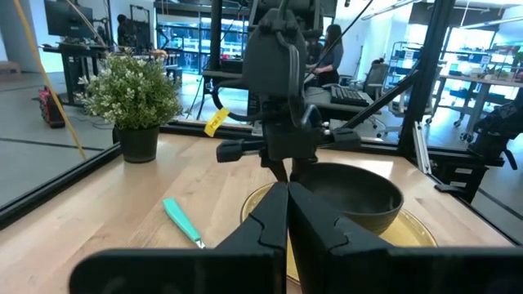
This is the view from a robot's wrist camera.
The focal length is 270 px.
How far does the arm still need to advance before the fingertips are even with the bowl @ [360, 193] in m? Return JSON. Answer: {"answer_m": 0.273}
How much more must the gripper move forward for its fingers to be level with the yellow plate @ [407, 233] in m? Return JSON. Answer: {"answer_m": 0.223}
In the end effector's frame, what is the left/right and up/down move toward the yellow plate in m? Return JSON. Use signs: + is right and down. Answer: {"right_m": 0.199, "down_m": 0.192}
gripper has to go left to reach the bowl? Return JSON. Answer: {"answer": false}
